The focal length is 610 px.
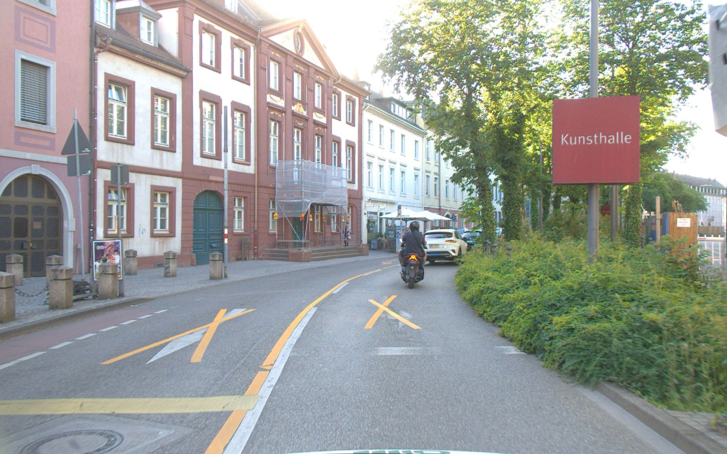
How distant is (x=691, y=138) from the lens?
3646 cm

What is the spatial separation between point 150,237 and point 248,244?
659 centimetres

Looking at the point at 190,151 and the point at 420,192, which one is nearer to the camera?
the point at 190,151

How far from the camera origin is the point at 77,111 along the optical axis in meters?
20.6

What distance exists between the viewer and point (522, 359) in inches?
276

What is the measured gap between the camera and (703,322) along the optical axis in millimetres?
6445

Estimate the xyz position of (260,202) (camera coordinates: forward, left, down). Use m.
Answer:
(31.05, 5.54, -0.99)

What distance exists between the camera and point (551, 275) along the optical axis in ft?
30.4

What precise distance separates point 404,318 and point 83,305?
6.50 m

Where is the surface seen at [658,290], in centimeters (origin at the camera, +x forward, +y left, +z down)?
(789, -373, 82)

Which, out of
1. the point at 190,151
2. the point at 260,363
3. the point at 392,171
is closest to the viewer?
the point at 260,363

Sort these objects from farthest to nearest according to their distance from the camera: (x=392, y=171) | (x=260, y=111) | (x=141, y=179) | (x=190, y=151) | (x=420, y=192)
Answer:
(x=420, y=192), (x=392, y=171), (x=260, y=111), (x=190, y=151), (x=141, y=179)

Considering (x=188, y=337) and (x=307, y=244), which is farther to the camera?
(x=307, y=244)

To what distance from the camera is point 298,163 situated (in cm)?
3578

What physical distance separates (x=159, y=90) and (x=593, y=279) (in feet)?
69.3

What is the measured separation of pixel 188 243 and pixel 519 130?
14.6 meters

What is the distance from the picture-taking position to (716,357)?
5749 mm

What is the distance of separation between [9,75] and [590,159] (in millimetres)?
16649

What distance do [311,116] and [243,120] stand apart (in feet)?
21.0

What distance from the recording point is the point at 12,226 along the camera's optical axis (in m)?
18.5

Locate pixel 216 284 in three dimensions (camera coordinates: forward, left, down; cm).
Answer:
(1803, 450, 173)

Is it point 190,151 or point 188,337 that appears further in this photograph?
point 190,151

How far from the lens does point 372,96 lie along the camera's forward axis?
146 ft
